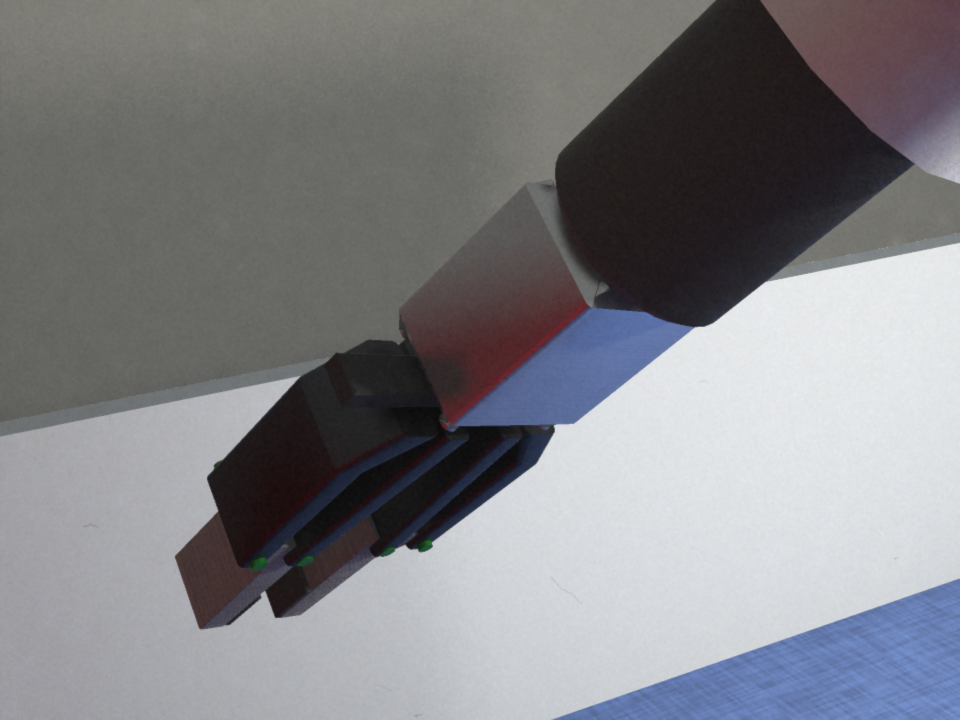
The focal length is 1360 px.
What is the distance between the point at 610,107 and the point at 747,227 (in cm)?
4.1

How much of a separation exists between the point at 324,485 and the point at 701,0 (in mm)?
2429

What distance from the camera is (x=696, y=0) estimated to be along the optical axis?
8.501ft

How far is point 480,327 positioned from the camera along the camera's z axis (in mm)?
304

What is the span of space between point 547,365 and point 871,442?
26.03 inches

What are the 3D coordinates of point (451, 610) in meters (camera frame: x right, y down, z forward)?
(-0.017, 0.145, 0.787)

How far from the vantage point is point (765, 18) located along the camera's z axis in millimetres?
254

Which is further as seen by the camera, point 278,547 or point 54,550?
point 54,550

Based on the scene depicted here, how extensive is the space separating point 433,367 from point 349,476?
33mm

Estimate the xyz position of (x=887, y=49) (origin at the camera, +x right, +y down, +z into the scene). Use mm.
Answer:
(70, -53, 234)

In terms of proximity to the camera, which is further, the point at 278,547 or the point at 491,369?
the point at 278,547

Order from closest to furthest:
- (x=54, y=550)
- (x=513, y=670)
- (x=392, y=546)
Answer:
(x=392, y=546), (x=54, y=550), (x=513, y=670)

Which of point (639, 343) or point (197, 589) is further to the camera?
point (197, 589)

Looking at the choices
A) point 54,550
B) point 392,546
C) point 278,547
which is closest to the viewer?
point 278,547

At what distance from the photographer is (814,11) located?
0.237 metres

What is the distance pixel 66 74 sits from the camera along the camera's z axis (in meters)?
2.260

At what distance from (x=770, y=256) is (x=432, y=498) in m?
0.123

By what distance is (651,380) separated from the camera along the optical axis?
2.658ft

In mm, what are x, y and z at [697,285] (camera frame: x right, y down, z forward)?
(45, -15, 280)

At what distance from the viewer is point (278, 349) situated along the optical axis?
2521mm

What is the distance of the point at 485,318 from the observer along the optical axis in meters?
0.303

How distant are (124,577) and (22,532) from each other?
58 millimetres

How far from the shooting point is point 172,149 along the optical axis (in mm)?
2352
